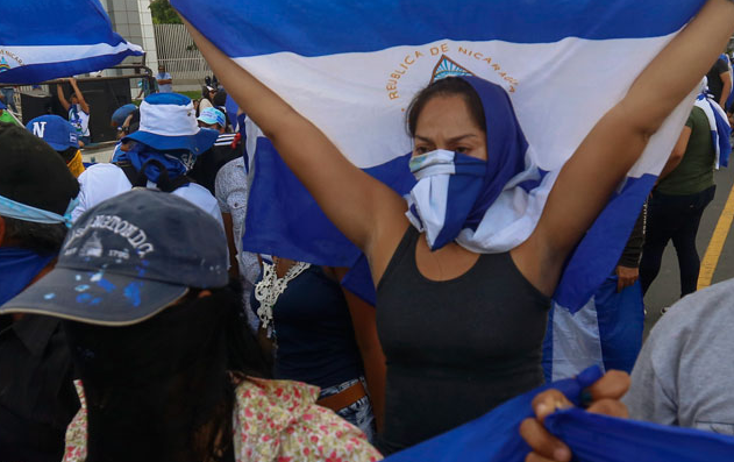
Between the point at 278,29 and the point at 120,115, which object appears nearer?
the point at 278,29

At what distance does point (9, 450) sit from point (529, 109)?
1.63 m

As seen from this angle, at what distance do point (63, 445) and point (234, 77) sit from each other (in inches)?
48.2

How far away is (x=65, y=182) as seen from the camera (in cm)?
243

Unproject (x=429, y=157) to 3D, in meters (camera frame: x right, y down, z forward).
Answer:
(0.15, -0.17, 2.06)

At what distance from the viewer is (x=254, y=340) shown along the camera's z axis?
1.71 metres

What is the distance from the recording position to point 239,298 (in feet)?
5.72

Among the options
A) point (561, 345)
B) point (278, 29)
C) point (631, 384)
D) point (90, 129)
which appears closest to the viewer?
point (631, 384)

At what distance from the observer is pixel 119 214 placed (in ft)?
5.03

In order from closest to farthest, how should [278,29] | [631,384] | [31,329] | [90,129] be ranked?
1. [631,384]
2. [31,329]
3. [278,29]
4. [90,129]

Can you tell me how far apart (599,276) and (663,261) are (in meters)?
7.17

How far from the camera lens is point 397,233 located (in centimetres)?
223

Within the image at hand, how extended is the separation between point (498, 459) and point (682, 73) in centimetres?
109

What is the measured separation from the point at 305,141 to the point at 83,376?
1.10m

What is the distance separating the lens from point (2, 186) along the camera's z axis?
89.7 inches

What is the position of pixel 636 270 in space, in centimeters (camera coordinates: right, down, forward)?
(142, 22, 442)

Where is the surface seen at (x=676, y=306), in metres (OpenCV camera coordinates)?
(0.58, 0.15, 1.56)

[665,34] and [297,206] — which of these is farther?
[297,206]

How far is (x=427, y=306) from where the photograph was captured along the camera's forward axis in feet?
6.67

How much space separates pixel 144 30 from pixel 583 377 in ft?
140

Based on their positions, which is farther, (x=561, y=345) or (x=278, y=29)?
(x=561, y=345)

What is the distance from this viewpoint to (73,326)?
1511mm

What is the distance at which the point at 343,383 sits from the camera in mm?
2958
